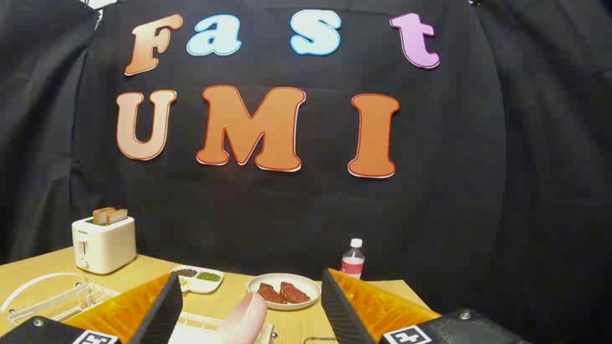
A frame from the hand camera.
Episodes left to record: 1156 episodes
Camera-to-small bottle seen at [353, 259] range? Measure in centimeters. approx. 64.9cm
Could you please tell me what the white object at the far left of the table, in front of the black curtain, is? It is a white toaster with slices of bread sticking out of the top.
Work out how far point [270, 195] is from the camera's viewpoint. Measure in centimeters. approx. 84.8cm
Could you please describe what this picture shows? A gripper's view of a wooden table holding a toaster, dishes of food and a bottle, with a black curtain behind it displaying the colourful letters "Fast UMI".
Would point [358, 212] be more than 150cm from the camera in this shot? no
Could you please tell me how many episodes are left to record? 1156 episodes
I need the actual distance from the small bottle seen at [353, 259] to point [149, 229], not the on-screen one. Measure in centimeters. approx. 70.7cm
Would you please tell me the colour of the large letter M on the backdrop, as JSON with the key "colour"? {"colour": "orange"}
